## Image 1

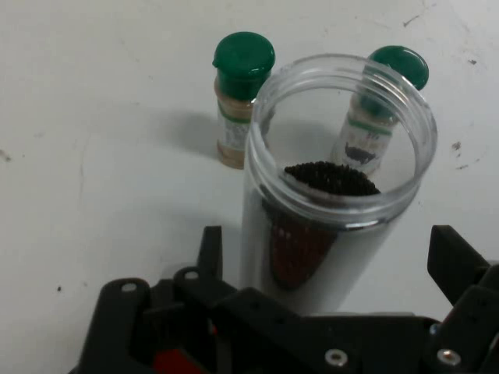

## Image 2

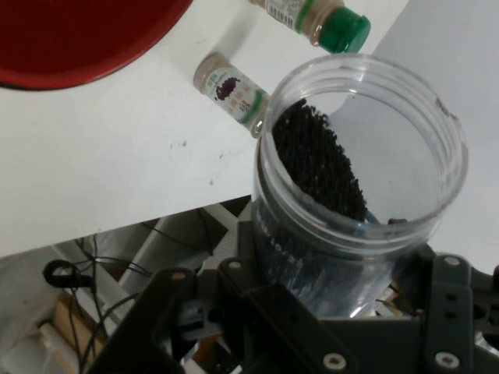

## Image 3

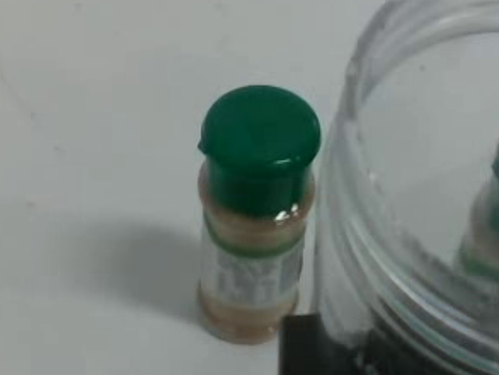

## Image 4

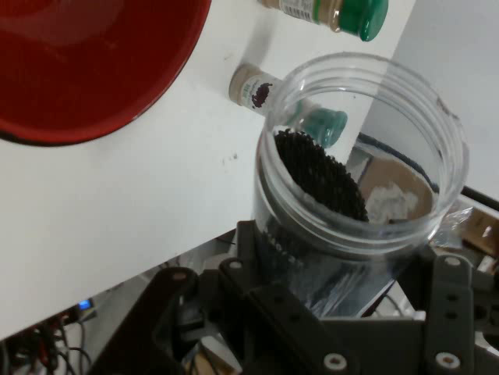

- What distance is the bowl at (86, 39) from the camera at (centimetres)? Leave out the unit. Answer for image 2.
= 22.6
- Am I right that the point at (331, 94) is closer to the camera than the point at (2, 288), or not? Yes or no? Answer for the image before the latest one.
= No
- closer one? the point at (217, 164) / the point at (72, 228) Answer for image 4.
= point at (72, 228)
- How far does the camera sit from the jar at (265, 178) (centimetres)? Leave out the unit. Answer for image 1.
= 15.5
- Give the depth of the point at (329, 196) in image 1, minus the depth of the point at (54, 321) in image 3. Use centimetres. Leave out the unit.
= -23.4
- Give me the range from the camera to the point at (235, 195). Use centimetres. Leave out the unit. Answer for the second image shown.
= 69.9
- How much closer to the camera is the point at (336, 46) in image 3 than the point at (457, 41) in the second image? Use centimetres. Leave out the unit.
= 29.8
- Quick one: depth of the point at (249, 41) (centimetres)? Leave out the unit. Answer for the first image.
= 28.3
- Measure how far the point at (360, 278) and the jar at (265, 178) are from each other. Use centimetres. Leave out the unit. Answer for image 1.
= 18.6
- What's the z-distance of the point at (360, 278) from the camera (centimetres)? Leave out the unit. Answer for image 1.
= 31.6
